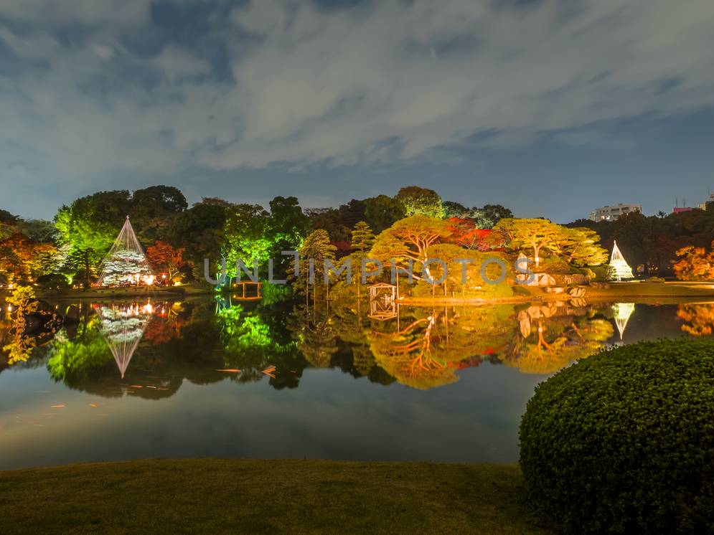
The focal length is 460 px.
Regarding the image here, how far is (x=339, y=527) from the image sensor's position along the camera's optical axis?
9.17 feet

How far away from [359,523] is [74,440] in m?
4.73

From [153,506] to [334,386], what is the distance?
17.8 feet

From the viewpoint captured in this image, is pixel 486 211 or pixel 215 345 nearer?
pixel 215 345

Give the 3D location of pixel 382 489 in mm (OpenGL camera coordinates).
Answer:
(203, -1711, -3508)

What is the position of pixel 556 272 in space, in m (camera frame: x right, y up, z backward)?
(14.55, -0.40, -32.84)

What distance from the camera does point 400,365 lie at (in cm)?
991

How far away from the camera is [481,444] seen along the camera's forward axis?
5.48m

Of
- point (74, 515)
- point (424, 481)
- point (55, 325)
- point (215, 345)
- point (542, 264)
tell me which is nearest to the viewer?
point (74, 515)

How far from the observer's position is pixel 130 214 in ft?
169

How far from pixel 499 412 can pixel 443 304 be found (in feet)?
62.2

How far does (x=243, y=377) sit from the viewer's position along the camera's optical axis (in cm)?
922

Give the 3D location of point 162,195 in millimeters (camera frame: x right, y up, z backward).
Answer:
(-28230, 10492, -67027)

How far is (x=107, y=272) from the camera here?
126ft

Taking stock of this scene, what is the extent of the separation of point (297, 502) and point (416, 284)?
25330 mm

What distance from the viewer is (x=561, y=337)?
13011mm

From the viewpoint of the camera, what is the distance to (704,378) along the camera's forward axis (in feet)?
8.67

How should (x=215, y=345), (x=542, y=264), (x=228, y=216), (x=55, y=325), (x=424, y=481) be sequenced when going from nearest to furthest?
(x=424, y=481), (x=215, y=345), (x=55, y=325), (x=542, y=264), (x=228, y=216)

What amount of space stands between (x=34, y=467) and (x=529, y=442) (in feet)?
16.0

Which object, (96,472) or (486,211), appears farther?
(486,211)

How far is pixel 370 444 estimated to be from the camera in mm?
5591

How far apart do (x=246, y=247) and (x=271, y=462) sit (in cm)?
3769

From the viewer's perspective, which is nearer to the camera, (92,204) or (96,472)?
(96,472)
